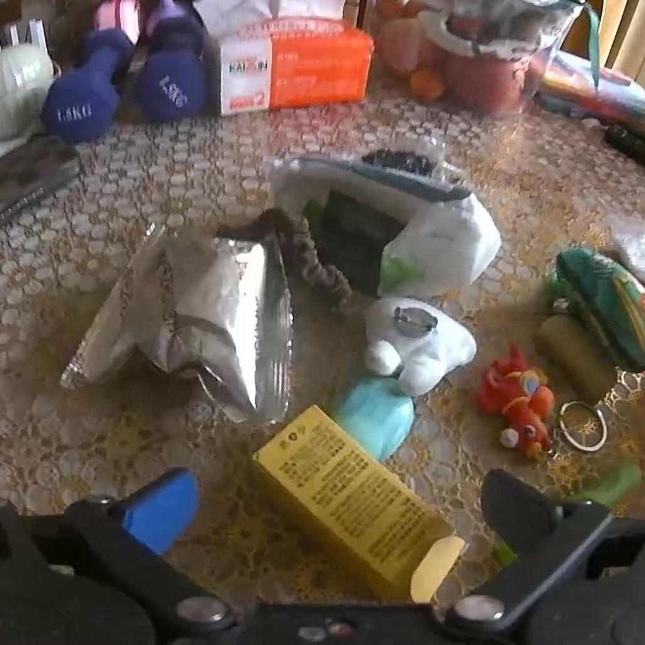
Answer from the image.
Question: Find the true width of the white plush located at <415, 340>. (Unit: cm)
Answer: 4.7 centimeters

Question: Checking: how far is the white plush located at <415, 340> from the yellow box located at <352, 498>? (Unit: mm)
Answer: 77 millimeters

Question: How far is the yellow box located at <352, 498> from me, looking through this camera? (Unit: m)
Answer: 0.154 meters

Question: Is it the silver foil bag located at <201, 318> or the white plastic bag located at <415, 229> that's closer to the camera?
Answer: The silver foil bag

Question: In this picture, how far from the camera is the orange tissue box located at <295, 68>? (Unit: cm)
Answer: 32.4 centimeters

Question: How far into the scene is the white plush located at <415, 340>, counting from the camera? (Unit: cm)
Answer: 19.9 centimeters

